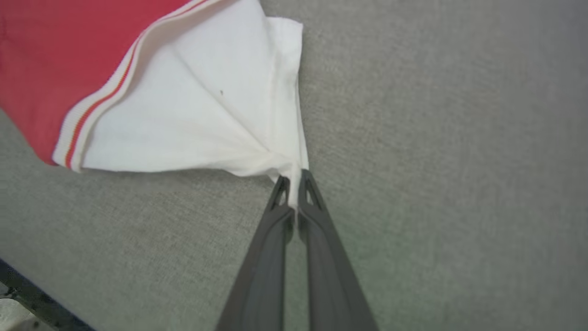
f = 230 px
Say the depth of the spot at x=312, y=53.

13.7 cm.

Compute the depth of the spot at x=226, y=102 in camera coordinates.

13.1 cm.

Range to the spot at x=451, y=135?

13.4 cm.

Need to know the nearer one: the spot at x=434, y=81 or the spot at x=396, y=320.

The spot at x=396, y=320.

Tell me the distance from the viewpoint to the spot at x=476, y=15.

16.4 cm.

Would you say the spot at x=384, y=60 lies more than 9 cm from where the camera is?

Yes.

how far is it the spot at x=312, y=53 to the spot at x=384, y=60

4.6 cm.

